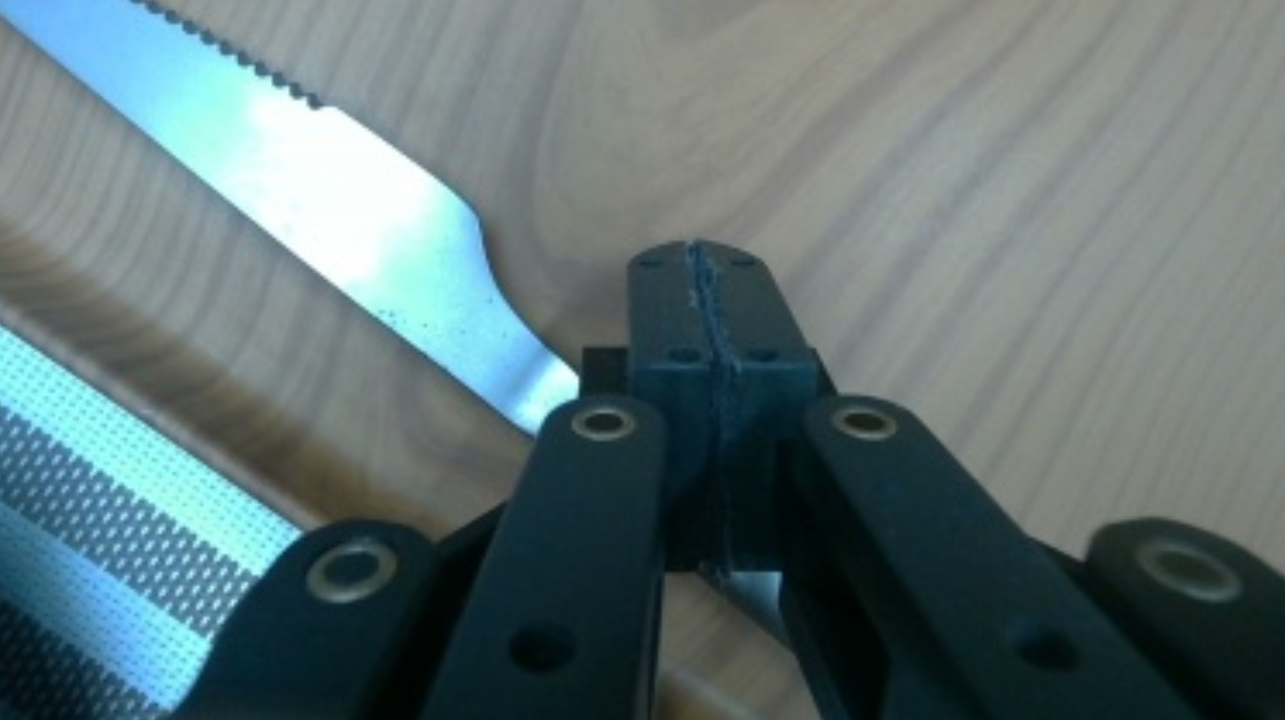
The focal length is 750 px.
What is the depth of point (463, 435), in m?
0.108
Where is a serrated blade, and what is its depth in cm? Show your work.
Pixel: (335, 204)
Edges: (217, 191), (297, 87)
Size in pixels = √((297 - 217)² + (191 - 87)²) = 131 px
True size ≈ 1.9 cm
Distance from the camera = focal length × true size / size in pixels = 750 × 1.9 / 131 = 10.9 cm
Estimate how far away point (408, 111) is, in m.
0.112
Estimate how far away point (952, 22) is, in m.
0.116
